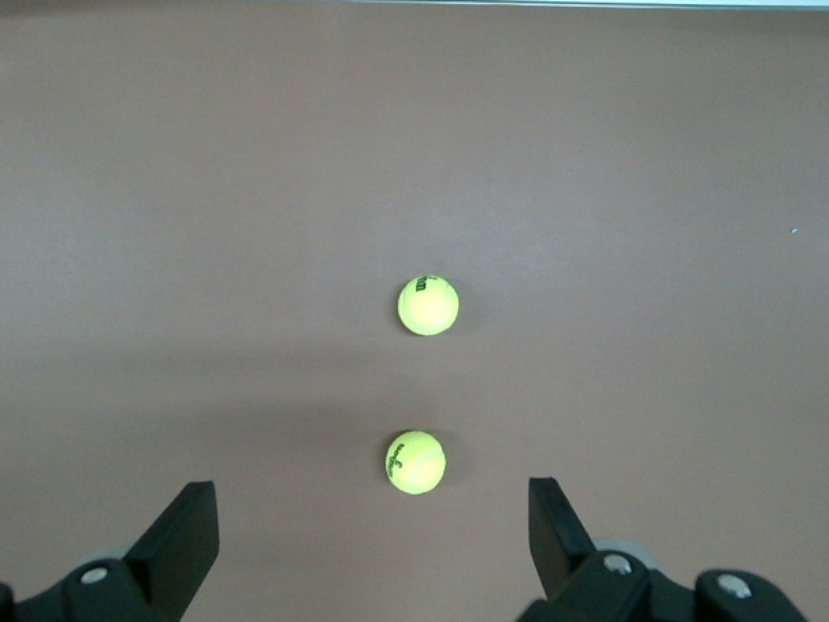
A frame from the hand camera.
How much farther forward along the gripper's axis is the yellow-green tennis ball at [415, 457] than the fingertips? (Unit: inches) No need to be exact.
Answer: 16 inches
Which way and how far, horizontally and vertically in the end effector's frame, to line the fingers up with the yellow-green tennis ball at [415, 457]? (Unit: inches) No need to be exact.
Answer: right: 1 inch; down: 6 inches
